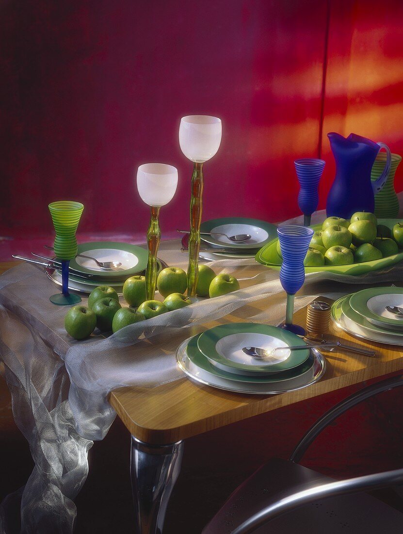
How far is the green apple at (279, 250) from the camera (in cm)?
160.8
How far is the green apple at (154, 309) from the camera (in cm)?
127.1
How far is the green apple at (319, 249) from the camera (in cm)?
158.5
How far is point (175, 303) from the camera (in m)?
1.313
